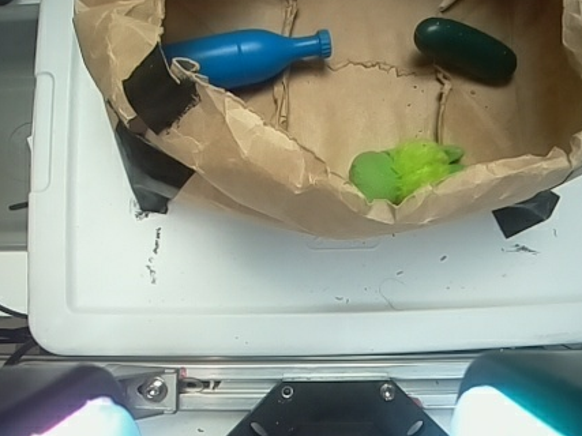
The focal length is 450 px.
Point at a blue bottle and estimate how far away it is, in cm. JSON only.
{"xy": [237, 59], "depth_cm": 27.7}
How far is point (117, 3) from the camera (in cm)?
20.8
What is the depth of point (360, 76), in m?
0.30
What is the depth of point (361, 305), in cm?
29.3
